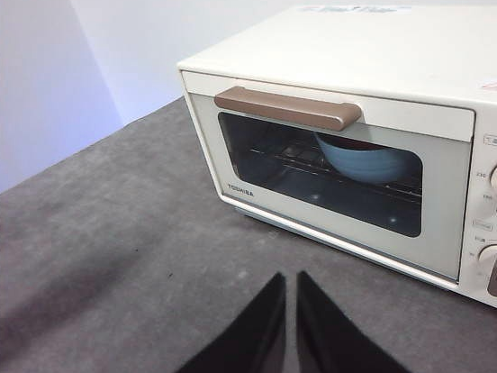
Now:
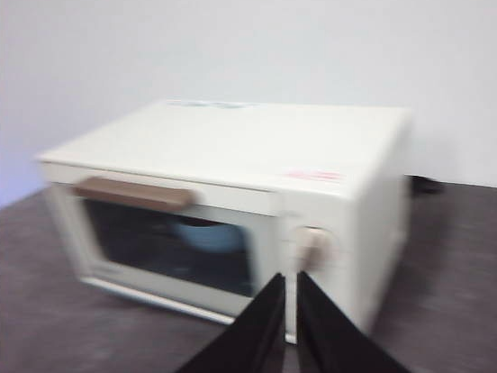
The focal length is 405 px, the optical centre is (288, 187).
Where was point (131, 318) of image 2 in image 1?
[265, 240]
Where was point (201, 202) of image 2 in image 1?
[367, 120]
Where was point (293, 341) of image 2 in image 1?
[458, 290]
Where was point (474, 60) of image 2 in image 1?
out of view
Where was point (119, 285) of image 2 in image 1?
[253, 206]
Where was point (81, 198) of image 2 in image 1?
[220, 111]
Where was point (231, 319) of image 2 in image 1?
[379, 254]
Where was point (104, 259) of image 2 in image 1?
[237, 178]
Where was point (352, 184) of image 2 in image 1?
out of view
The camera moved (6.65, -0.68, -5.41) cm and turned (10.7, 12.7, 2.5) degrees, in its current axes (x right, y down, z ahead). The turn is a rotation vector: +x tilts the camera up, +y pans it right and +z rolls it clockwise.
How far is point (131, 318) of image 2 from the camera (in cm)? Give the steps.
In image 1: (265, 240)
Lens distortion: small
Without the rotation = (265, 240) rotated by (-10.7, -12.7, -2.5) degrees = (173, 327)
Parallax in x = 173 - 131 = 42 px
Pixels from centre = 173 - 288 = -115 px
Depth = (focal length * move right - pixels from centre * move ahead) / parallax = (405 * 6.65 - (-115) * (-5.41)) / 42 = (2693.25 - 622.15) / 42 = 2071.1 / 42 = 49.3 cm
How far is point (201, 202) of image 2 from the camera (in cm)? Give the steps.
In image 1: (367, 120)
Lens distortion: small
Without the rotation = (367, 120) rotated by (-10.7, -12.7, -2.5) degrees = (274, 196)
Parallax in x = 274 - 201 = 73 px
Pixels from centre = 274 - 288 = -14 px
Depth = (focal length * move right - pixels from centre * move ahead) / parallax = (405 * 6.65 - (-14) * (-5.41)) / 73 = (2693.25 - 75.74) / 73 = 2617.51 / 73 = 35.9 cm
